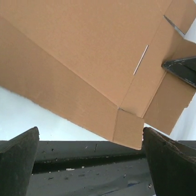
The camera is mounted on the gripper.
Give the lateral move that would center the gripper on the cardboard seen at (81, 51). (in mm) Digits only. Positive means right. -10
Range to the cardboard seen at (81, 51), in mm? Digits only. 217
